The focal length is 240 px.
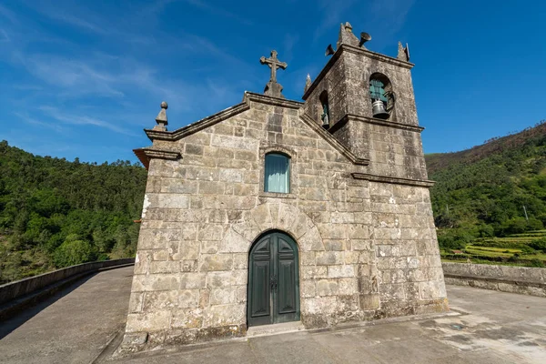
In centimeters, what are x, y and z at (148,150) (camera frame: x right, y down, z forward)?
(-307, -78, 581)

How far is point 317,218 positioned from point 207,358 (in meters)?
4.15

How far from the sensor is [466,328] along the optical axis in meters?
6.05

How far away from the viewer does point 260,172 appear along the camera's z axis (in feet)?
21.8

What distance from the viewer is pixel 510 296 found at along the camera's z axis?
32.0 ft

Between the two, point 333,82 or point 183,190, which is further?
point 333,82

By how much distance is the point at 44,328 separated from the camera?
21.7 ft

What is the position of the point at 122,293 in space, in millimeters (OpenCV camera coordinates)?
(-7013, 5191, 10945)

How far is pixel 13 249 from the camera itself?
2165 inches

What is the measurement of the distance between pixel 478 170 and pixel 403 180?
86129 mm

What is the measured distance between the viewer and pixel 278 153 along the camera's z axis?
7.05m

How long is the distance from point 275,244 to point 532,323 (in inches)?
288

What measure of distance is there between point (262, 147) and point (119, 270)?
2005 cm

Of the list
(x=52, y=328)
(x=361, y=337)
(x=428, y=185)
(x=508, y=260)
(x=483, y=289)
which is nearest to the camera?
(x=361, y=337)

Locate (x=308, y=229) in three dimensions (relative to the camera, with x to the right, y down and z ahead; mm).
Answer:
(1016, 1350, 6641)

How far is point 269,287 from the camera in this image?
241 inches

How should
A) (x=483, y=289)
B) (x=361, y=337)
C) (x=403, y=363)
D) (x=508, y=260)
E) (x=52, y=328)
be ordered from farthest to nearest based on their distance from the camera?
(x=508, y=260), (x=483, y=289), (x=52, y=328), (x=361, y=337), (x=403, y=363)

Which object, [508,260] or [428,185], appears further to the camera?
[508,260]

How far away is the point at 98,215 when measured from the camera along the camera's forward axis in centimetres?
6825

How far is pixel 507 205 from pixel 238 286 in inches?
2483

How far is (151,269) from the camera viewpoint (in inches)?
211

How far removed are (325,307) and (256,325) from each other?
1.88 m

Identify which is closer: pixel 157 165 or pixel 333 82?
pixel 157 165
